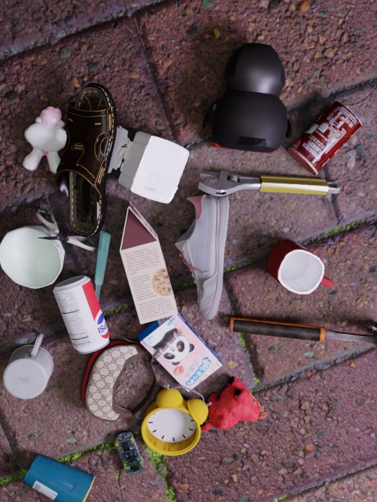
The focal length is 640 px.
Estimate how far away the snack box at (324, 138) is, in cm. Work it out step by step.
Edge pixels: (351, 111), (300, 164)
Physical span across the view ≈ 13.4 cm
Span in pixels = √((351 - 300)² + (164 - 111)²) = 74 px
Depth = focal length × physical span / span in pixels = 640 × 13.4 / 74 = 115.9 cm
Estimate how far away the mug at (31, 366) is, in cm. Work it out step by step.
Edge pixels: (43, 334), (15, 397)
Physical span across the view ≈ 12.9 cm
Span in pixels = √((43 - 15)² + (397 - 334)²) = 69 px
Depth = focal length × physical span / span in pixels = 640 × 12.9 / 69 = 119.7 cm
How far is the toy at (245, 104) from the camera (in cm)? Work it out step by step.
Edge pixels: (250, 43), (251, 151)
Physical span across the view ≈ 18.7 cm
Span in pixels = √((251 - 250)² + (151 - 43)²) = 108 px
Depth = focal length × physical span / span in pixels = 640 × 18.7 / 108 = 110.8 cm
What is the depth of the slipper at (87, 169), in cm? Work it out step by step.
Edge pixels: (96, 83), (75, 233)
Physical span across the view ≈ 26.2 cm
Span in pixels = √((96 - 75)² + (233 - 83)²) = 151 px
Depth = focal length × physical span / span in pixels = 640 × 26.2 / 151 = 111.0 cm
